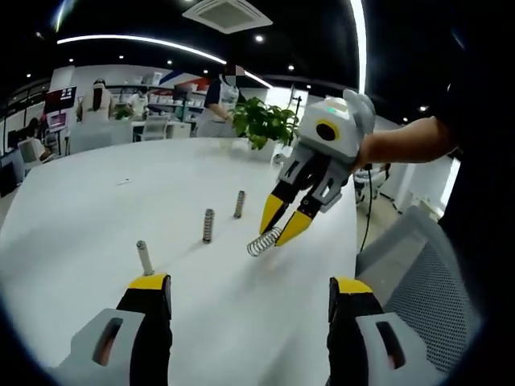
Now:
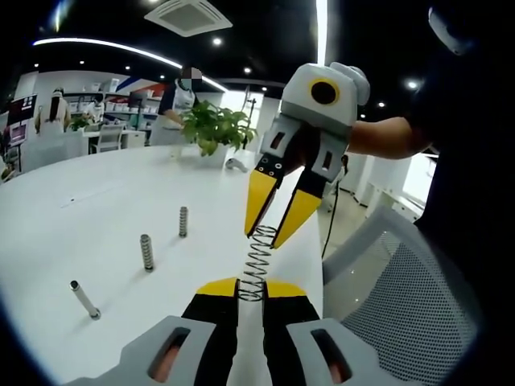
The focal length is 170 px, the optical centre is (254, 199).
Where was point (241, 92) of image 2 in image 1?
[286, 89]
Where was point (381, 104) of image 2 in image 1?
[423, 108]
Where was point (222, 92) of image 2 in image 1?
[267, 88]
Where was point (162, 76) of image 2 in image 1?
[205, 71]
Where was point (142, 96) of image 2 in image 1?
[187, 90]
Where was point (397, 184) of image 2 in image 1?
[435, 194]
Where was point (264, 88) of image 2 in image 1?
[308, 86]
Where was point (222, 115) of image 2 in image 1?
[272, 112]
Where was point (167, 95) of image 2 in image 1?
[213, 89]
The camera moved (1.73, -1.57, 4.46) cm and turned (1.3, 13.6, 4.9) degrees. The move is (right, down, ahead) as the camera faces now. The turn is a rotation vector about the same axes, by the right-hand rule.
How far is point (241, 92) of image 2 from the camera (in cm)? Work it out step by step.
Same point in image 1: (286, 89)
Lens distortion: too large to triangulate
Depth by eye ≈ 472.5 cm
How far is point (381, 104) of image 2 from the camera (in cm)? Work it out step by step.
Same point in image 1: (423, 108)
Lens distortion: too large to triangulate
Depth by eye ≈ 298.9 cm
